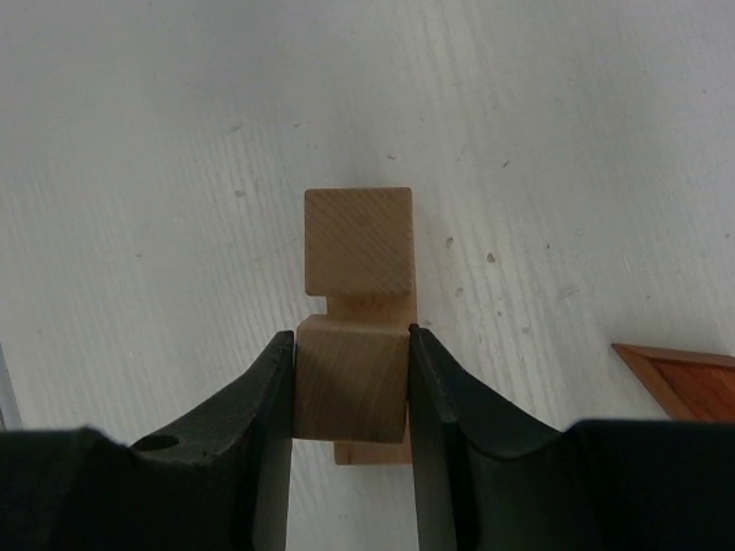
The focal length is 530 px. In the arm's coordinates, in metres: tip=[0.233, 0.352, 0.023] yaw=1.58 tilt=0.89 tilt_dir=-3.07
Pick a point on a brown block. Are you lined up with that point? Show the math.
Brown block: pixel (352, 363)
Where the gripper would land if lowered vertically: (355, 328)
Offset right in the picture ~ 0.000 m
Offset up in the picture ~ -0.009 m
Picture right, in the arm's axes = (cos(yaw), sin(yaw)) = (cos(1.58), sin(1.58)) = (-0.009, 1.000)
Picture up, in the arm's axes = (-sin(yaw), cos(yaw)) = (-1.000, -0.009)
Move = offset right * picture right + offset up * picture up = 0.000 * (-0.009, 1.000) + (-0.009) * (-1.000, -0.009) = (0.009, 0.000) m
New position = tip + move = (0.233, 0.352) + (0.009, 0.000) = (0.242, 0.352) m
Distance to move = sqrt(0.009**2 + 0.000**2) = 0.009 m
Lined up (within 0.02 m)? 0.009 < 0.02, so yes
